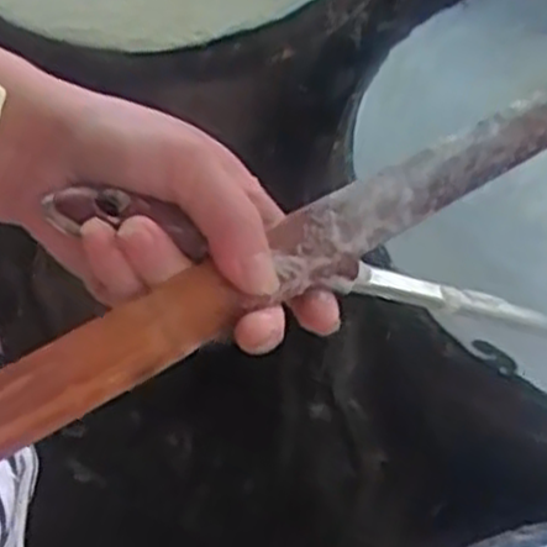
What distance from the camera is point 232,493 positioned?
54.48 inches

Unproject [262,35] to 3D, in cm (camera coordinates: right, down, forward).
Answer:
(-0.9, -17.8, 69.7)

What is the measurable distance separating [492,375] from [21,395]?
34.8 centimetres

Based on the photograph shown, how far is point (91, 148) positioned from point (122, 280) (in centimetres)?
5.0

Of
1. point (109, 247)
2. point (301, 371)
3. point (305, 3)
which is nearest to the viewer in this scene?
point (109, 247)

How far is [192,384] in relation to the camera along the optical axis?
1202 mm

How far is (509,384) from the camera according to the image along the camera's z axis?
1.873 ft

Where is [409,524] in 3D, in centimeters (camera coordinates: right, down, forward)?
(11.2, 21.0, 80.7)

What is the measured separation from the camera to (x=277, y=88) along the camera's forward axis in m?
0.756

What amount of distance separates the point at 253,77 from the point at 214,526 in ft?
2.852

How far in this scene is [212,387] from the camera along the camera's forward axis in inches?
46.73

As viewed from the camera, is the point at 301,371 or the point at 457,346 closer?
the point at 457,346

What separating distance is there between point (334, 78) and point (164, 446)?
0.731 m

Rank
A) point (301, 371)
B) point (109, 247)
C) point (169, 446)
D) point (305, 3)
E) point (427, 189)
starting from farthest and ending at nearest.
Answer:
point (169, 446) > point (301, 371) > point (305, 3) > point (427, 189) > point (109, 247)

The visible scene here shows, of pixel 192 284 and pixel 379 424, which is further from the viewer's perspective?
pixel 379 424

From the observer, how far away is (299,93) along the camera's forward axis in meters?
0.788

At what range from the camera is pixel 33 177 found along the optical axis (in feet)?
1.119

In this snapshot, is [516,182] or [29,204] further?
[516,182]

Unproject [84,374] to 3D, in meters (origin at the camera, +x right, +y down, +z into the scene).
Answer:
(-0.063, 0.034, 0.306)

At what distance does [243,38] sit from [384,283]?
1.184 feet

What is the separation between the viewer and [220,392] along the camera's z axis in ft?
3.887

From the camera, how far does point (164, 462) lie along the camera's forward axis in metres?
1.419

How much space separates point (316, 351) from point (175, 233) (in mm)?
755
